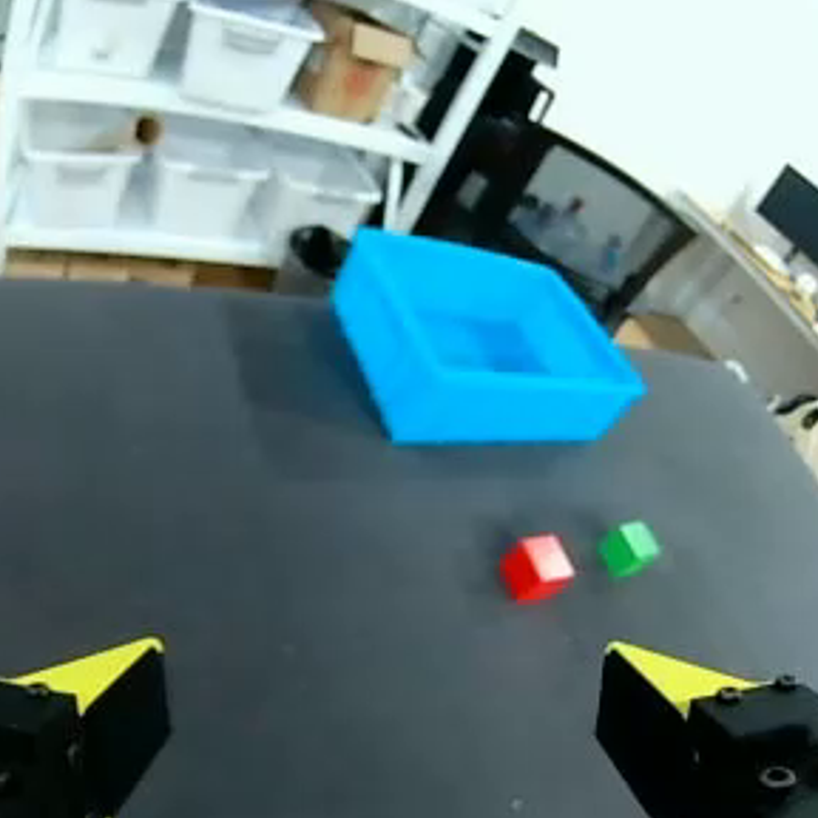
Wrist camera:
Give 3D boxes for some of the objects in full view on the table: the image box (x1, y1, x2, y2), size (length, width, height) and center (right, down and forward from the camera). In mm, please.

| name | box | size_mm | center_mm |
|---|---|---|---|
| red cube | [500, 534, 574, 602] | [34, 29, 29] | [79, 103, 361] |

